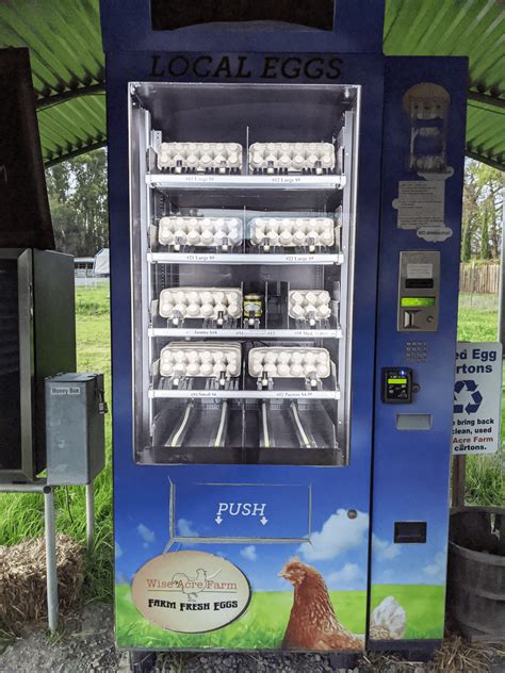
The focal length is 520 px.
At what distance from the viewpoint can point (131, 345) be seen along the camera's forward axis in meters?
2.11

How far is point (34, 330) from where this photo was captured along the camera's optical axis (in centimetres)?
239

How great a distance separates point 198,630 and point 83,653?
0.62 meters

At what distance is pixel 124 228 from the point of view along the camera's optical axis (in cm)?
208

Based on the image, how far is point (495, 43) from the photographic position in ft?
8.52

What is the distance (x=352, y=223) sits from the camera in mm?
2109

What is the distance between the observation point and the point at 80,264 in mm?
3242

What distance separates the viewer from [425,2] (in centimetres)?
250

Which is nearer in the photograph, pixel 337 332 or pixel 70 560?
pixel 337 332

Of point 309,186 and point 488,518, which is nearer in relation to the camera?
point 309,186

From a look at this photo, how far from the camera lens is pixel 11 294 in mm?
2418

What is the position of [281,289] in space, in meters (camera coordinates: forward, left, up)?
(2.56, -0.14, 0.23)

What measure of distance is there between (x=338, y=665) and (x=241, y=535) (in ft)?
2.51

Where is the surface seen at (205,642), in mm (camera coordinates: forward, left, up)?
(2236, 203, -1311)

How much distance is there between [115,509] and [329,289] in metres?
1.42

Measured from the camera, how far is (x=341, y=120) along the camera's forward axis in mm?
2324

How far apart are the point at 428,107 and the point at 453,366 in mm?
1061

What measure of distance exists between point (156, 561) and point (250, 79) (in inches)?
78.4

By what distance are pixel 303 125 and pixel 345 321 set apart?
993 mm

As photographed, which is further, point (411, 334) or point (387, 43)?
point (387, 43)

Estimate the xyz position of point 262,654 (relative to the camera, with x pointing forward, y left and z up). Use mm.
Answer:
(2443, -47, -1487)
